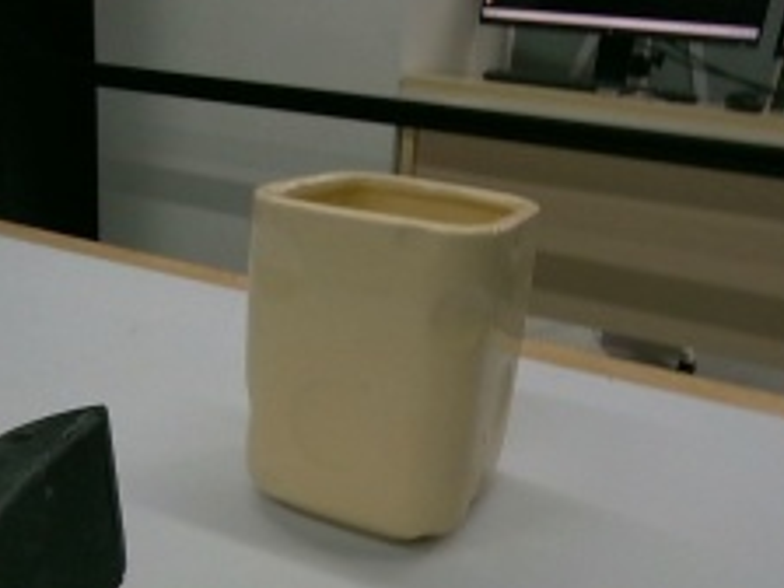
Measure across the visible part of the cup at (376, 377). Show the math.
Real size ≈ 13.1 cm
Opposite edges: (360, 529), (399, 177)
Apparent size = √((399 − 360)² + (529 − 177)²) = 354 px
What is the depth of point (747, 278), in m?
1.309
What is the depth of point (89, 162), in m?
1.563
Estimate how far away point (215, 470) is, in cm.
28.9
